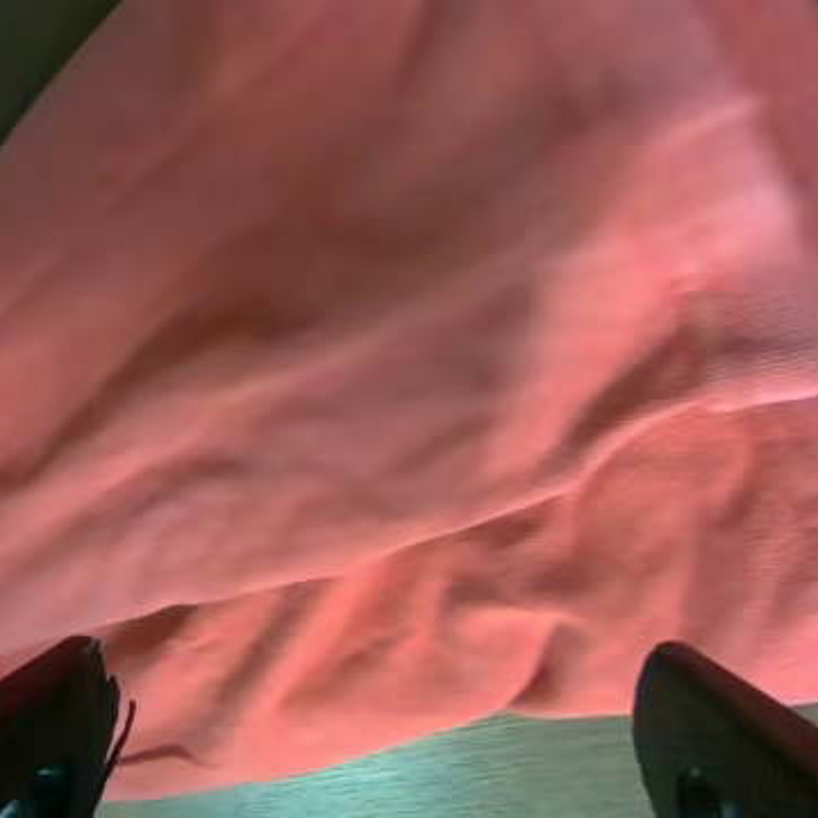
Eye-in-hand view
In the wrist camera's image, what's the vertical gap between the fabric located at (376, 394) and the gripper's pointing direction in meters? Up: 0.005 metres
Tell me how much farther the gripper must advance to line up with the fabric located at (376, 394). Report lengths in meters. Roughly 0.079 metres
